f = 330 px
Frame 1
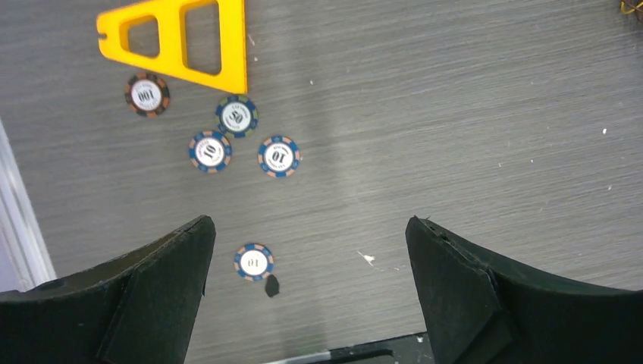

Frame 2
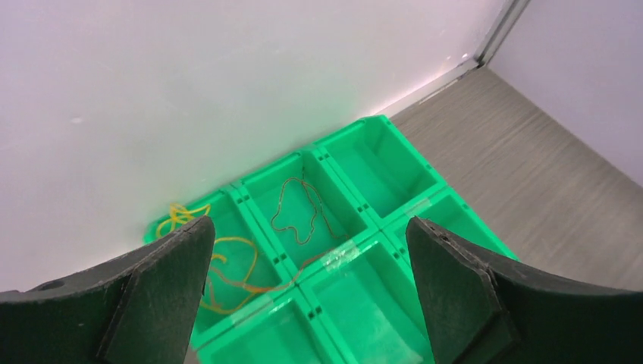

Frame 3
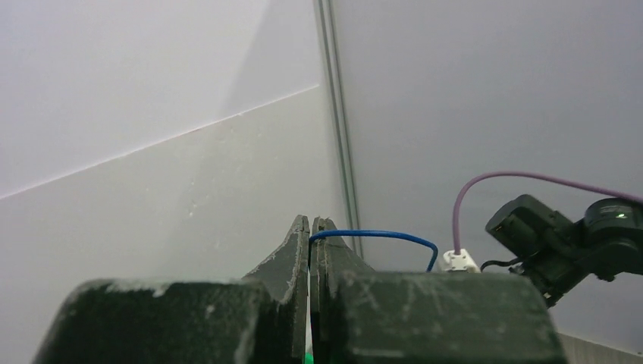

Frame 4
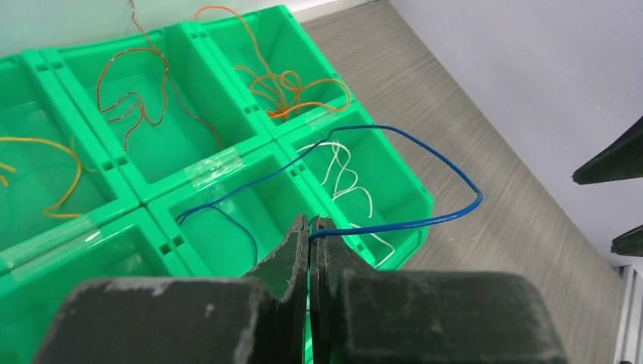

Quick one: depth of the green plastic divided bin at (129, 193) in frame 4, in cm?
22.9
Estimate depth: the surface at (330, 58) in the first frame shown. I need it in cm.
31.0
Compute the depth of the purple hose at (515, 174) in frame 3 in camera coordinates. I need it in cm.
66.2
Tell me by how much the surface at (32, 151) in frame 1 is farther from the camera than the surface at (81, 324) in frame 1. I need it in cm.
24.6
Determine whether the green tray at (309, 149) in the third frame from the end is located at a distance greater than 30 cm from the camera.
yes
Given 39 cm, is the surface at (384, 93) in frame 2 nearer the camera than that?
no
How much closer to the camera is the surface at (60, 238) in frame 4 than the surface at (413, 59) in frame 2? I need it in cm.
35.1
